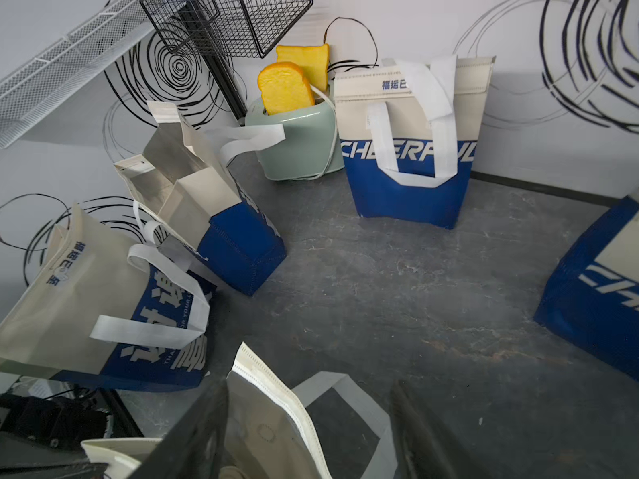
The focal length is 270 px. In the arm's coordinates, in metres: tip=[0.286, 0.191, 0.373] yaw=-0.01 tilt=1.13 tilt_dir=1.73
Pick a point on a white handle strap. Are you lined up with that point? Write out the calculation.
White handle strap: at (117, 329)
Where the gripper would land if lowered vertically: (393, 438)
Error right in the picture ~ -0.300 m
Error up in the picture ~ 0.096 m
Picture right, in the arm's axes = (cos(yaw), sin(yaw)) = (cos(-0.01), sin(-0.01)) = (1.000, -0.010)
Picture up, in the arm's axes = (-sin(yaw), cos(yaw)) = (0.010, 1.000)
Move = error right * picture right + error up * picture up = -0.300 * (1.000, -0.010) + 0.096 * (0.010, 1.000) = (-0.299, 0.099) m
Goal = tip + move = (0.286, 0.191) + (-0.299, 0.099) = (-0.013, 0.290) m
Length of the move = sqrt((-0.299)**2 + 0.099**2) = 0.315 m
Lined up (within 0.02 m)? 0.315 >= 0.02, so no
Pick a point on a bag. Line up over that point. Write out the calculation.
Bag: at (403, 107)
Where the gripper would land if lowered vertically: (393, 438)
Error right in the picture ~ 0.087 m
Error up in the picture ~ 0.323 m
Picture right, in the arm's axes = (cos(yaw), sin(yaw)) = (cos(-0.01), sin(-0.01)) = (1.000, -0.010)
Picture up, in the arm's axes = (-sin(yaw), cos(yaw)) = (0.010, 1.000)
Move = error right * picture right + error up * picture up = 0.087 * (1.000, -0.010) + 0.323 * (0.010, 1.000) = (0.090, 0.322) m
Goal = tip + move = (0.286, 0.191) + (0.090, 0.322) = (0.376, 0.513) m
Length of the move = sqrt(0.090**2 + 0.322**2) = 0.334 m
Lined up before moving (within 0.02 m)? 0.334 >= 0.02, so no
